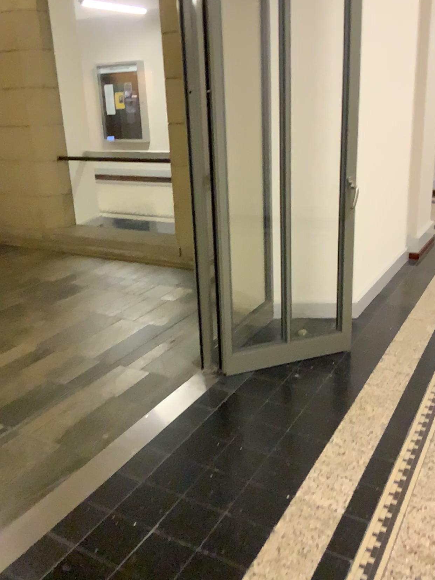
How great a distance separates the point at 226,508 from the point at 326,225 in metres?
2.13

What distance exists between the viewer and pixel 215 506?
2.24m

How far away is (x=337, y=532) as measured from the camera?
2.09 metres

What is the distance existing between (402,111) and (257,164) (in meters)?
1.56

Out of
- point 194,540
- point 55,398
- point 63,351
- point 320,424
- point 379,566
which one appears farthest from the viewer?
point 63,351

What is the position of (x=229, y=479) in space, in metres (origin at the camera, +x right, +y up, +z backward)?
(0.05, -0.80, -2.39)

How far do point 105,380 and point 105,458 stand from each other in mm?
764

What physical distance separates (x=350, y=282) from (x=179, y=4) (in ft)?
5.85

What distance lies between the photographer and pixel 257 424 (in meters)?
2.76

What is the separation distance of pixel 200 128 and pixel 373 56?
185 cm

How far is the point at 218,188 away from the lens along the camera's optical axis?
284cm

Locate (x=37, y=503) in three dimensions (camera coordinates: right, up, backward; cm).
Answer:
(-73, -86, -230)

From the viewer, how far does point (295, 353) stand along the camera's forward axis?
3.31 metres

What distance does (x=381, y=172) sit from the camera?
423 cm

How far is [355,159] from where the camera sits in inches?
119

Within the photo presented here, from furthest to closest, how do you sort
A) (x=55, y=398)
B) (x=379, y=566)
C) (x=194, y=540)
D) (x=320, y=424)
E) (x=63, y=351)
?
1. (x=63, y=351)
2. (x=55, y=398)
3. (x=320, y=424)
4. (x=194, y=540)
5. (x=379, y=566)

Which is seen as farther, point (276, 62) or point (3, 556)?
point (276, 62)

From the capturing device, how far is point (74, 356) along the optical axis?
3.60 meters

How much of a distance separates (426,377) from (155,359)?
1.60m

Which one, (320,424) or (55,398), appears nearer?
(320,424)

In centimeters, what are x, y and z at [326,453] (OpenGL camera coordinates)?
(49, -73, -252)

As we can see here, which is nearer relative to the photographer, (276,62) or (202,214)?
(202,214)

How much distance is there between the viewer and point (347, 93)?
289 cm
